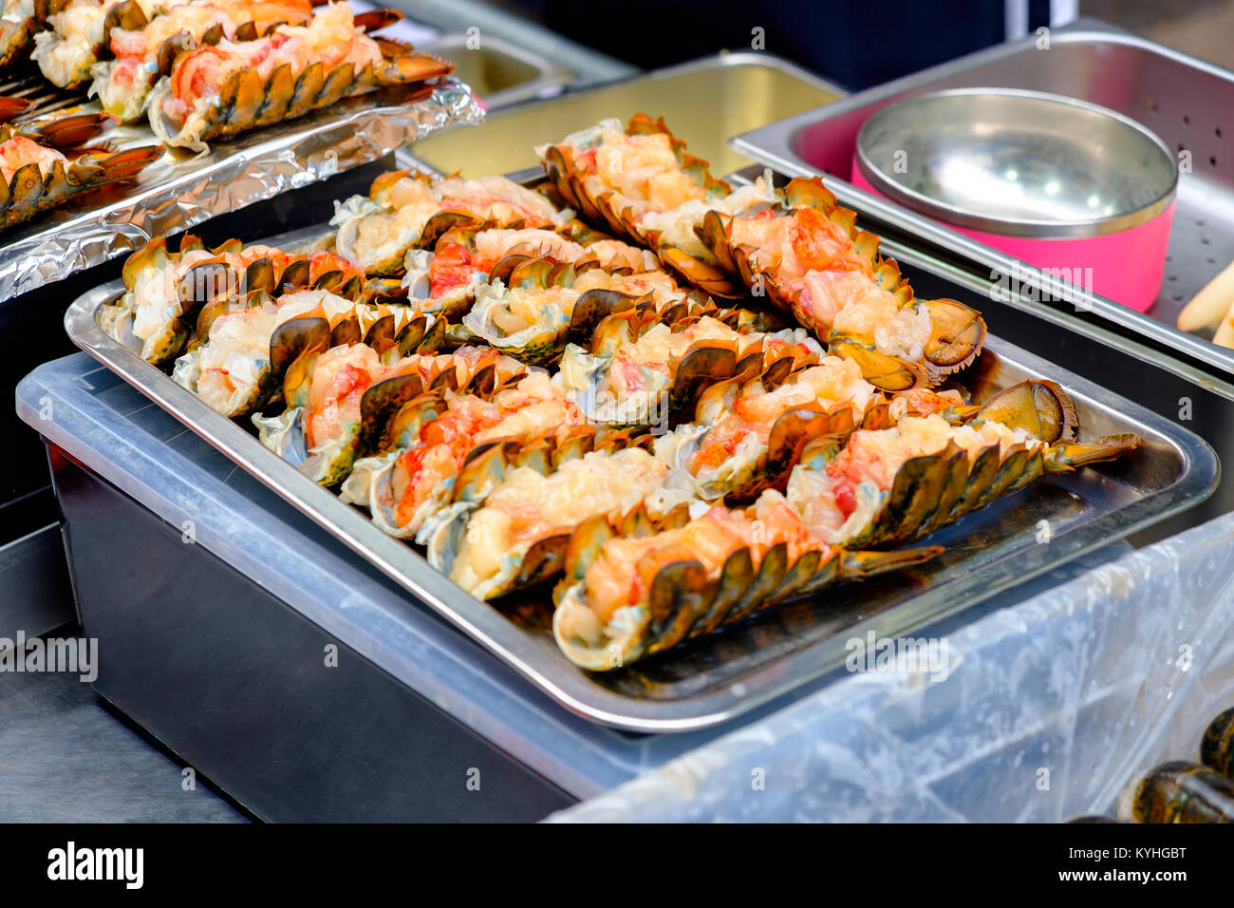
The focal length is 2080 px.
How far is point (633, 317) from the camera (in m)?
0.874
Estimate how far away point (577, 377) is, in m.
0.857
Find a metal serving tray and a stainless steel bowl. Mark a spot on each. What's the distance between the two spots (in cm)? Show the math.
Metal serving tray: at (791, 627), depth ≈ 76.8 cm
Stainless steel bowl: at (1017, 162), depth ≈ 114.9 cm
Gap in the image plane ≈ 27.4 cm
Depth gap = 114.9 - 76.8 = 38.1 cm
Total distance = √(gap in the image plane² + depth gap²) = √(27.4² + 38.1²) = 46.9 cm
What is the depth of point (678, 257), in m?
0.948
